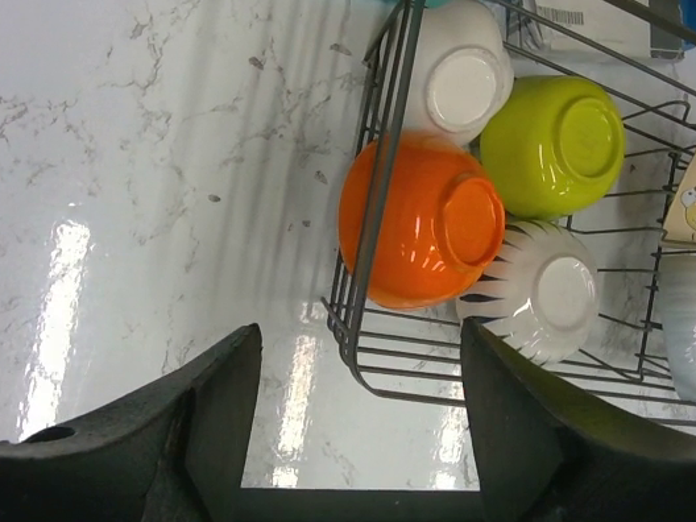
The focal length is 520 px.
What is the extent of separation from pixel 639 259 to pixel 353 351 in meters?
0.356

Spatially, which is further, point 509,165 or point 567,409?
point 509,165

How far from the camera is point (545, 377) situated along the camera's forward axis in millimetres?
94

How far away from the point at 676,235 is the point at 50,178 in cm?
43.4

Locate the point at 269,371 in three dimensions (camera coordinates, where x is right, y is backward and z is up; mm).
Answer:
(-53, -350, -75)

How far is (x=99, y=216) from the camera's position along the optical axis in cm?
31.0

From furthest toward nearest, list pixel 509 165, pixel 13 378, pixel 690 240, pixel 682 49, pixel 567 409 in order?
1. pixel 682 49
2. pixel 690 240
3. pixel 509 165
4. pixel 13 378
5. pixel 567 409

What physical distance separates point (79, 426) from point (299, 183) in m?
0.287

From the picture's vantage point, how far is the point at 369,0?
36.9 cm

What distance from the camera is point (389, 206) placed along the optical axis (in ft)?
0.938

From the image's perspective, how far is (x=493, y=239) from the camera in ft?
1.019

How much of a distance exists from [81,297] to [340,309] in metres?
0.154

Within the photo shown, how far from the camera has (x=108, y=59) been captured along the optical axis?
31.0 cm

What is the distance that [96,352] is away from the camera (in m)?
0.312

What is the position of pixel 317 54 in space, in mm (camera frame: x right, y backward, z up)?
(-21, -356, 141)

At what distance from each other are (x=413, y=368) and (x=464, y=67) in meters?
0.215

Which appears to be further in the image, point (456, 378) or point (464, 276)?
point (456, 378)

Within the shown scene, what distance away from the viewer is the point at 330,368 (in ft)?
1.201

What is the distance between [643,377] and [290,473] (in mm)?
347

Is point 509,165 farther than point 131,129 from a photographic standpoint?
Yes

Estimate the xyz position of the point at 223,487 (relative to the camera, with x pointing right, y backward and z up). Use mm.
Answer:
(-27, -110, -48)

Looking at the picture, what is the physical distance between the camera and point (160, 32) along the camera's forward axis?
320 millimetres

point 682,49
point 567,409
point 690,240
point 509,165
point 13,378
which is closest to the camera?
point 567,409
